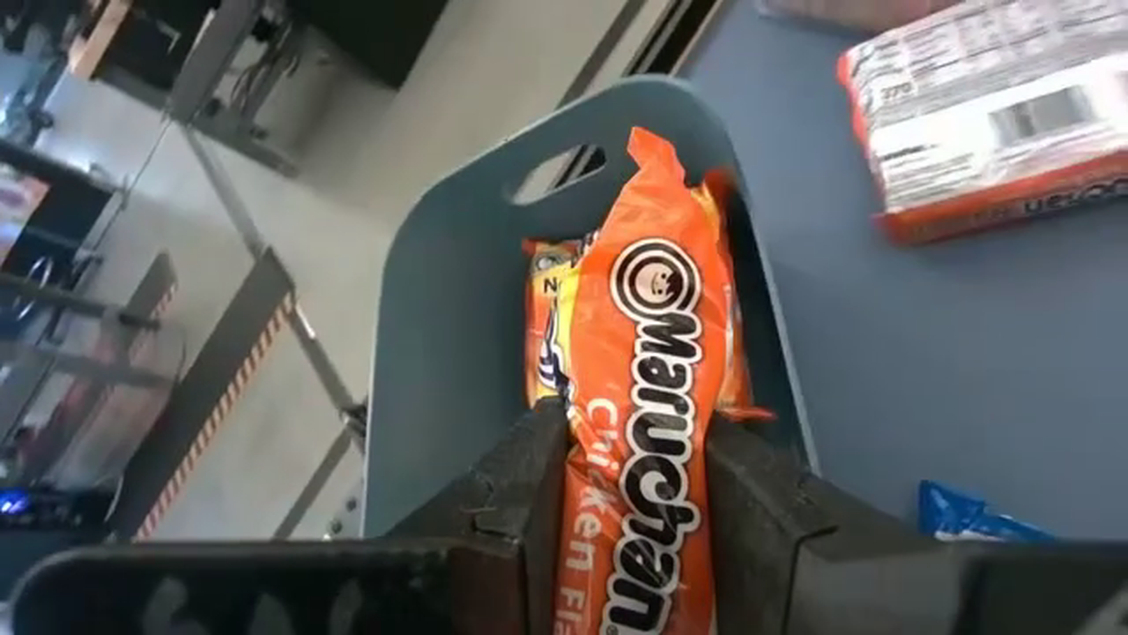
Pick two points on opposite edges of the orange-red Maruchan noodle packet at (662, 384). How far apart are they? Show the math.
True size ≈ 2.4 cm
Opposite edges: (569, 380), (719, 388)
Size in the image = √((719 - 569)² + (388 - 380)²) = 150 px
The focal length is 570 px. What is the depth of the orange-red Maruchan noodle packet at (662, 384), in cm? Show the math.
Distance from the camera = focal length × true size / size in the image = 570 × 2.4 / 150 = 9.1 cm
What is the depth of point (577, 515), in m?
0.086
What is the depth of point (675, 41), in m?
0.382
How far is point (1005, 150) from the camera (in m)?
0.226
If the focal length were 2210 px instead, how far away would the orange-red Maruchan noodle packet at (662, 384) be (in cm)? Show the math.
Distance from the camera = focal length × true size / size in the image = 2210 × 2.4 / 150 = 35.4 cm
